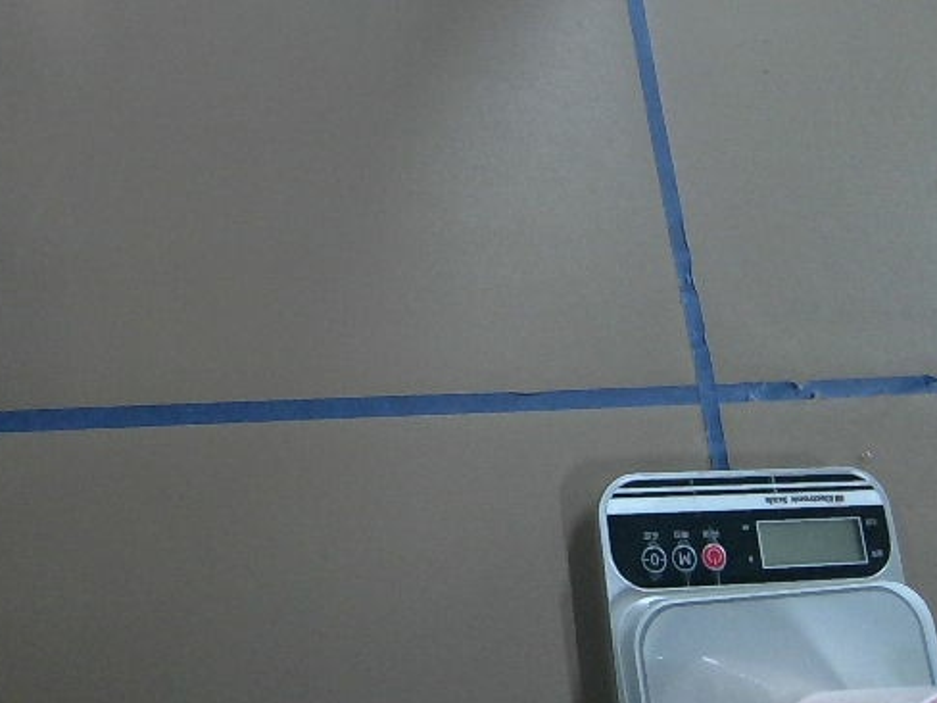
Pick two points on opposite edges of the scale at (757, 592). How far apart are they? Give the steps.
True size ≈ 14.5 cm
Edge pixels: (612, 630), (919, 595)
Apparent size = √((919 − 612)² + (630 − 595)²) = 309 px
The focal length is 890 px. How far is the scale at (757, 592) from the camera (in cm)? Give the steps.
Distance = focal length × true size ÷ apparent size = 890 × 14.5 ÷ 309 = 41.8 cm
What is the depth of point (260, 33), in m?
0.47
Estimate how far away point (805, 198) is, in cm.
49.7
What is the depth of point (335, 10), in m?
0.48
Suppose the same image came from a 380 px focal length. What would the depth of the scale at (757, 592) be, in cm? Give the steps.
Distance = focal length × true size ÷ apparent size = 380 × 14.5 ÷ 309 = 17.8 cm
